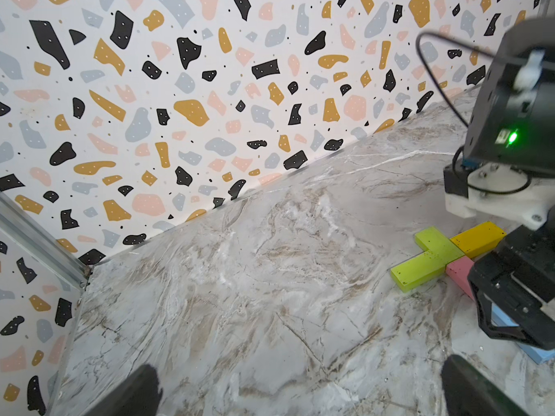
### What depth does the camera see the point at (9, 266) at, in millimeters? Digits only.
468

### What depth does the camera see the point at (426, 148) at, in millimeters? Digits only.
523

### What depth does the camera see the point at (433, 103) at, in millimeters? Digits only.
646

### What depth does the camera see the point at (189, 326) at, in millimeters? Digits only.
393

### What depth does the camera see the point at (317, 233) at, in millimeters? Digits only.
448

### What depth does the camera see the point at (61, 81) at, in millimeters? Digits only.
433

